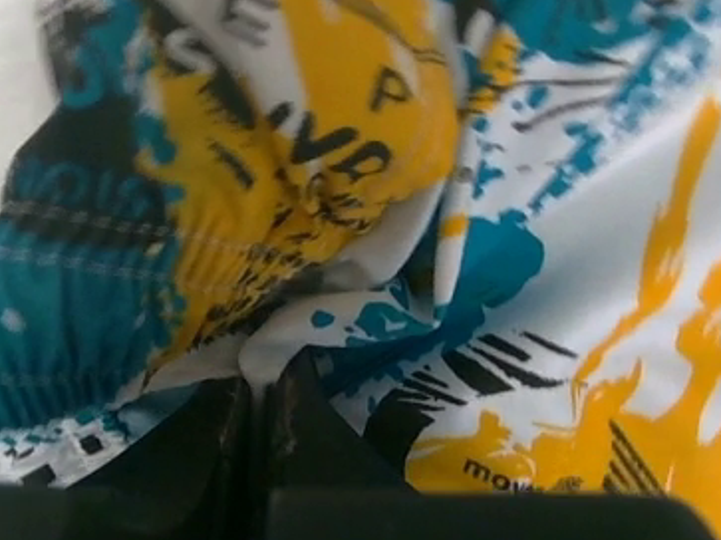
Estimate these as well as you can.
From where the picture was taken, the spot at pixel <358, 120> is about 12.0 cm away.
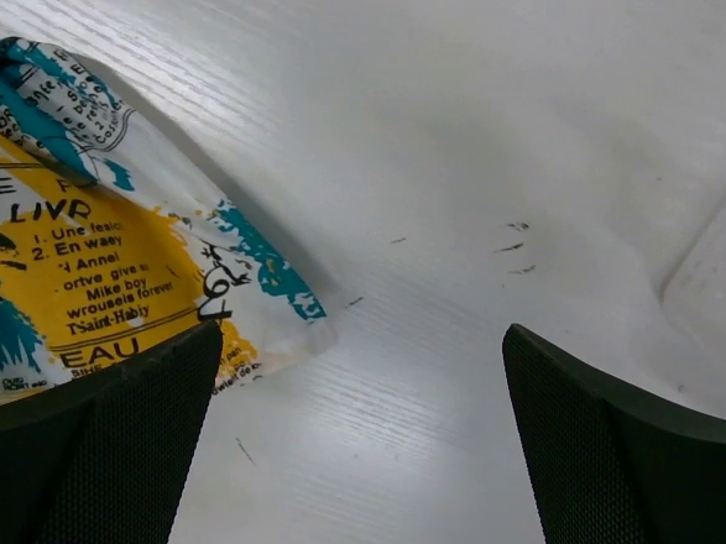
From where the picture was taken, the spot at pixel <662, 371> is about 26.5 cm away.
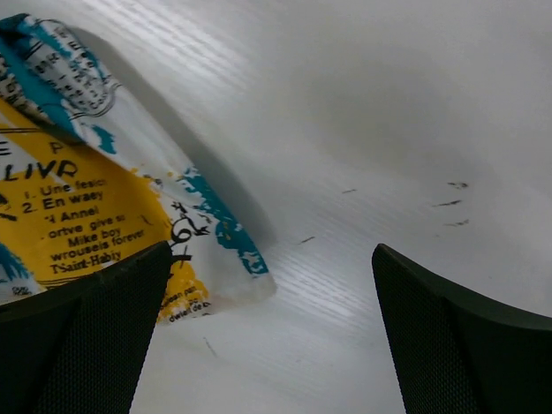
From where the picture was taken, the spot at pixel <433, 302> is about 8.7 cm away.
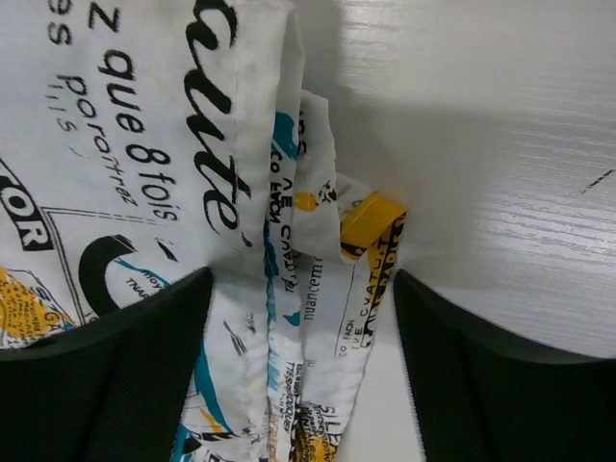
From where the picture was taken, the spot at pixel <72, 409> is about 6.5 cm away.
